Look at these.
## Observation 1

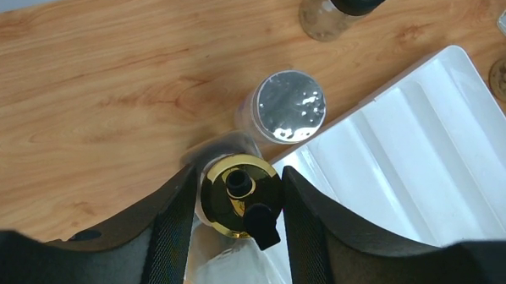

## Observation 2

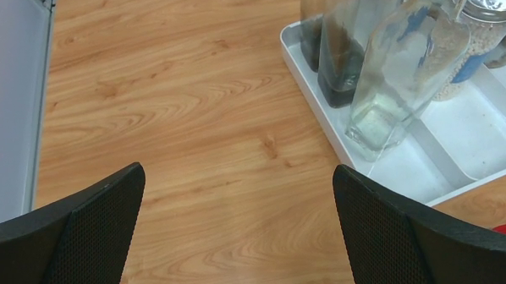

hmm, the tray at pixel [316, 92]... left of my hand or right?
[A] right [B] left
A

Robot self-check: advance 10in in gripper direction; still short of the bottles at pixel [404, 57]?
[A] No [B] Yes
A

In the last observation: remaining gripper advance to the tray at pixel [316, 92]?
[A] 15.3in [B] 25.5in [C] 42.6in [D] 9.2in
D

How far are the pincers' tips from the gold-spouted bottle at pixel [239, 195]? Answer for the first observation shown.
0.7in

